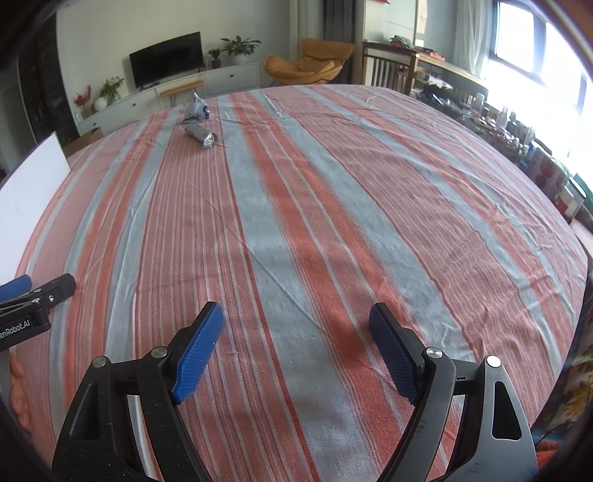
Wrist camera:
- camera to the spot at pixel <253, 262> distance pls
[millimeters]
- 143mm
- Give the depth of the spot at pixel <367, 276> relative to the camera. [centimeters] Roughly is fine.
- 13cm
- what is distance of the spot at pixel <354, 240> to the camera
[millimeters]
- 154mm
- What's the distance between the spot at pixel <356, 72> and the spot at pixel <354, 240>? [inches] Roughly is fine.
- 100in
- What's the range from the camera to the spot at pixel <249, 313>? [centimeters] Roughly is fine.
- 12cm
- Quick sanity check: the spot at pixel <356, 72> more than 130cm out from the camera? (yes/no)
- Yes
